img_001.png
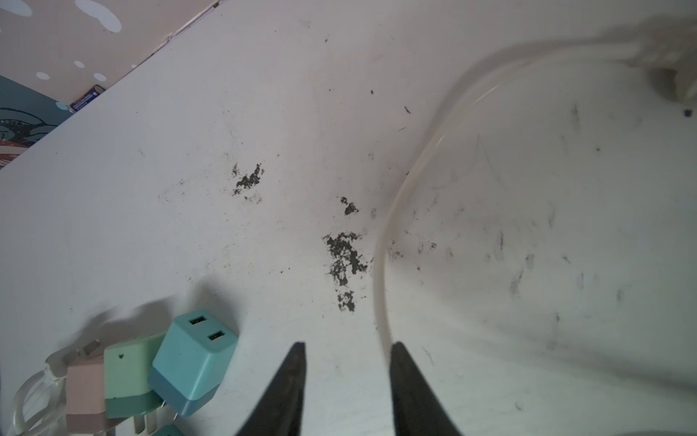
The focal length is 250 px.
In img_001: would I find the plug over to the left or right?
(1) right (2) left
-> 2
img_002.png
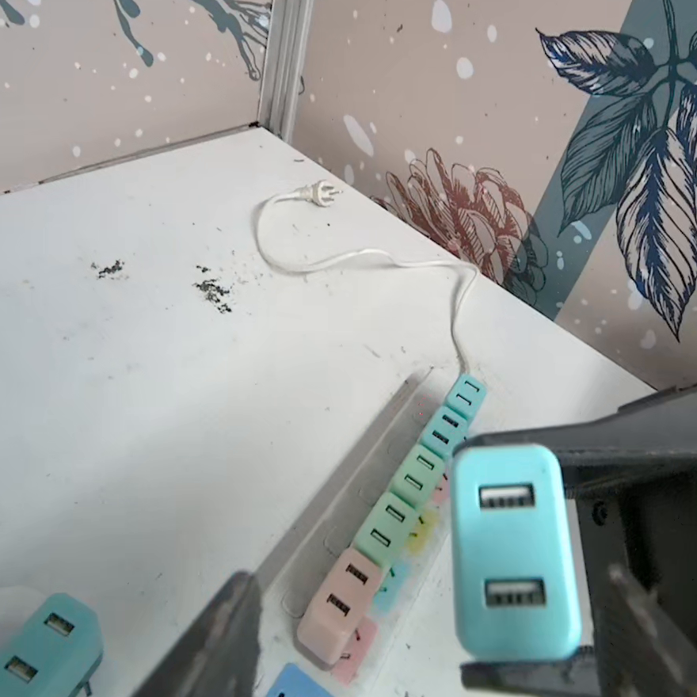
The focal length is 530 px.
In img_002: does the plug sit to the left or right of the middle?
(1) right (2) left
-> 1
